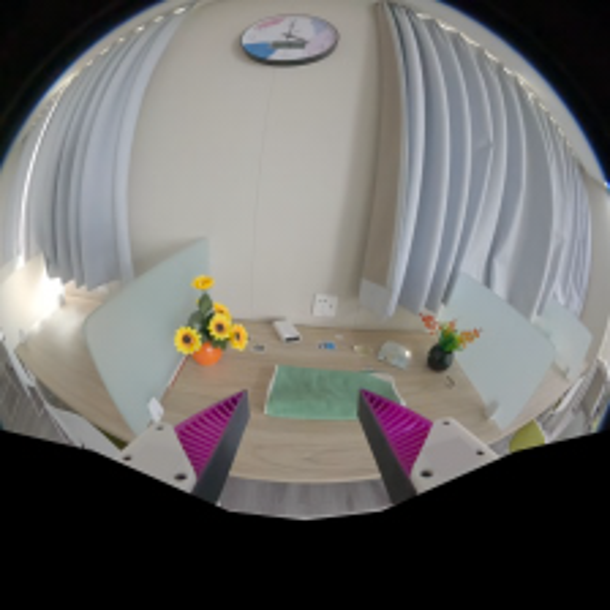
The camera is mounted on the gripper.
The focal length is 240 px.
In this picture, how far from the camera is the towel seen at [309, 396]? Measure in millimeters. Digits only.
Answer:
578
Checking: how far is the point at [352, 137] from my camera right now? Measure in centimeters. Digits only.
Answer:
63.7
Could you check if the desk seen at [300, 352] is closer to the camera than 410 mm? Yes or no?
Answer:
No.
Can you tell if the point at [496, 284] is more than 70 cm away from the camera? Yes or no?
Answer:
Yes.
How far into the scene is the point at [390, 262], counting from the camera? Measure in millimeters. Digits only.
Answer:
690
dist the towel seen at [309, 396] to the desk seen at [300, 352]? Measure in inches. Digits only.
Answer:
8.9
